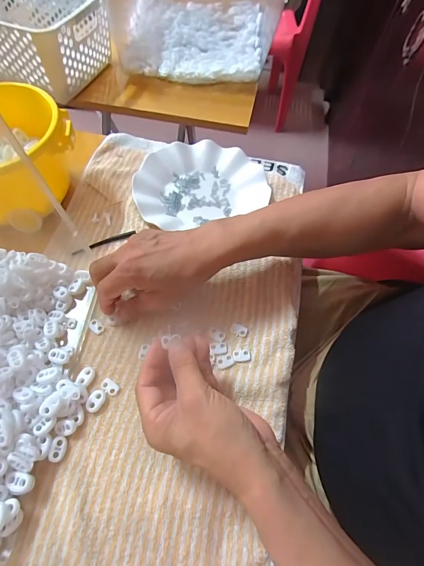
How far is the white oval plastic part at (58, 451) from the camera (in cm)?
29.0
